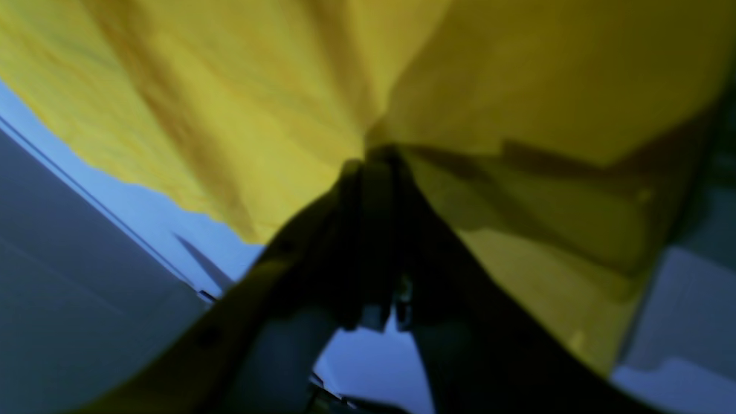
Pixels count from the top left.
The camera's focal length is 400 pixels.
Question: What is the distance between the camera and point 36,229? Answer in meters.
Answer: around 0.598 m

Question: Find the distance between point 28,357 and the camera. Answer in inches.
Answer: around 24.8 in

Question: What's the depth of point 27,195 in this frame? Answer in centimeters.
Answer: around 57.4 cm

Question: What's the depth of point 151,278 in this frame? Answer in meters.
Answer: around 0.754 m

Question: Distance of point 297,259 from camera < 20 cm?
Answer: yes

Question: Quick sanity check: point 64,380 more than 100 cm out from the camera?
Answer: no

